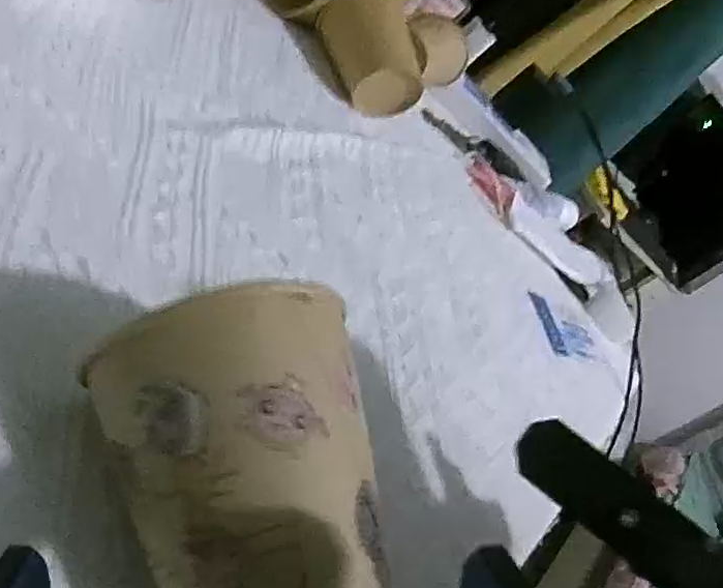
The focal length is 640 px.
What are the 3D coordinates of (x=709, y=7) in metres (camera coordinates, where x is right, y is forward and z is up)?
(0.647, 0.949, 0.532)

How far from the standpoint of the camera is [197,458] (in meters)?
0.127

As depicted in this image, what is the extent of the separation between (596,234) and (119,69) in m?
1.283

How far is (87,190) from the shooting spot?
217 mm

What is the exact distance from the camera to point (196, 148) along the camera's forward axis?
283 mm

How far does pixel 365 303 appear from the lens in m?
0.310

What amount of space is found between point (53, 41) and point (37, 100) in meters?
0.051

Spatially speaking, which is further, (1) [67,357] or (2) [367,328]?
(2) [367,328]

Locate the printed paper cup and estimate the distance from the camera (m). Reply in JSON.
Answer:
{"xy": [250, 494], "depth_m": 0.126}

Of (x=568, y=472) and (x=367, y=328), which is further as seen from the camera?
(x=367, y=328)

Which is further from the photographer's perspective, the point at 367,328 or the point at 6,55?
the point at 367,328

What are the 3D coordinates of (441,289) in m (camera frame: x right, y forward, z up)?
(0.048, 0.381, 0.003)

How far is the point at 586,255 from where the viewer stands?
0.618m

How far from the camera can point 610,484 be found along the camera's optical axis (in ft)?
0.511

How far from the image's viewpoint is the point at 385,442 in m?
0.261

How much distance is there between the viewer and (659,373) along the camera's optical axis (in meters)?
2.058

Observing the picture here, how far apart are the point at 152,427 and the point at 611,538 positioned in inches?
4.67

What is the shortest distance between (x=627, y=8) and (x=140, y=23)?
96.9cm
